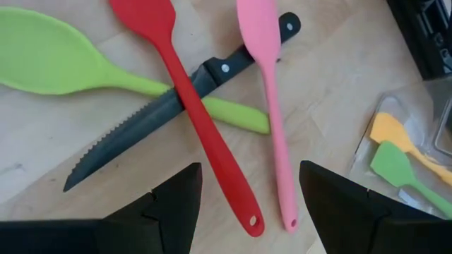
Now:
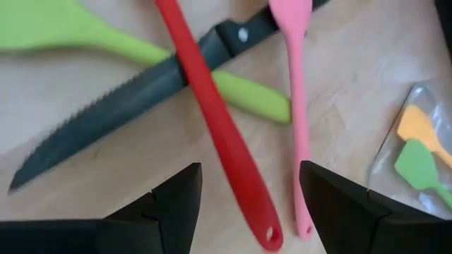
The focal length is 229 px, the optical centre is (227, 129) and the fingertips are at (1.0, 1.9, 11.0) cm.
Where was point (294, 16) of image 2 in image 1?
[265, 50]
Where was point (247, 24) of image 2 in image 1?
[228, 59]
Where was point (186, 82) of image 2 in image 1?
[183, 108]
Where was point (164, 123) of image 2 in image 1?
[168, 138]
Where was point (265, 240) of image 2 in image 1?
[249, 226]
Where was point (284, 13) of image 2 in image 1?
[257, 49]
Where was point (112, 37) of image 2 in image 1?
[127, 79]
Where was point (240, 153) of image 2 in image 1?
[227, 160]
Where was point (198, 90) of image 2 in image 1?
[192, 113]
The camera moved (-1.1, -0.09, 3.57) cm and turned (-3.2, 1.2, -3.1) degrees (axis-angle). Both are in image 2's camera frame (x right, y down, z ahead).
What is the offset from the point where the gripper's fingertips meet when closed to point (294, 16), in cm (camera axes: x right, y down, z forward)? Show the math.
Same point in image 1: (265, 50)
Lens distortion: small
With the camera's turn undone = (265, 50) rotated by (3.2, -1.2, 3.1) degrees = (265, 38)
Disparity in x = 265 - 294 = -29 px
Pixels from centre = 265 - 227 = 38 px
Depth = (focal length * move right - pixels from centre * move ahead) / disparity = (229 * (-1.1) - 38 * 3.57) / (-29) = (-251.9 - 135.66) / (-29) = -387.56 / (-29) = 13.4 cm
Right of the camera = (x - centre x) * depth / focal length = (294 - 227) * 13.4 / 229 = 3.9 cm
Down from the camera = (y - centre y) * depth / focal length = (16 - 129) * 13.4 / 229 = -6.6 cm
From the fingertips = (right, down, depth) - fingertips = (3.9, -6.6, 13.4) - (1.0, 1.9, 11.0) = (2.9, -8.5, 2.4) cm
If I closed now, would that point be between the fingertips? no
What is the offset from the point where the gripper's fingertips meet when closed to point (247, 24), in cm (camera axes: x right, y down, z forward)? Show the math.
Same point in image 1: (228, 59)
Lens distortion: small
With the camera's turn undone = (228, 59) rotated by (3.2, -1.2, 3.1) degrees = (227, 45)
Disparity in y = 45 - 24 = 21 px
Pixels from centre = 45 - 129 = -84 px
Depth = (focal length * move down - pixels from centre * move ahead) / disparity = (229 * (-0.09) - (-84) * 3.57) / 21 = (-20.61 - (-299.88)) / 21 = 279.27 / 21 = 13.3 cm
Right of the camera = (x - centre x) * depth / focal length = (247 - 227) * 13.3 / 229 = 1.2 cm
Down from the camera = (y - centre y) * depth / focal length = (24 - 129) * 13.3 / 229 = -6.1 cm
From the fingertips = (right, down, depth) - fingertips = (1.2, -6.1, 13.3) - (1.0, 1.9, 11.0) = (0.2, -8.0, 2.3) cm
If I closed now, would that point be between the fingertips? no
